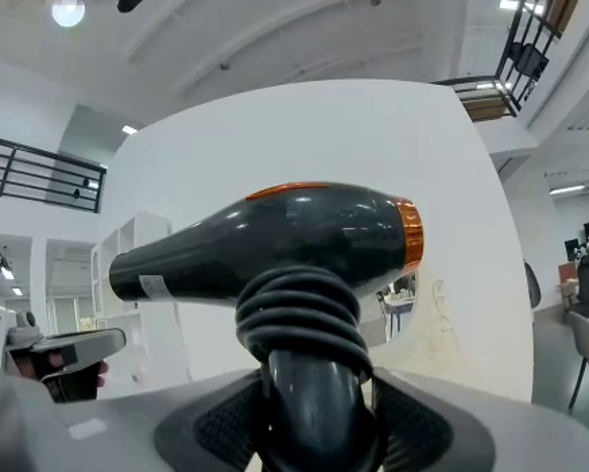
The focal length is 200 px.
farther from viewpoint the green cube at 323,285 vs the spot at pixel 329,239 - green cube not visible
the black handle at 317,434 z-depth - 0.062 m
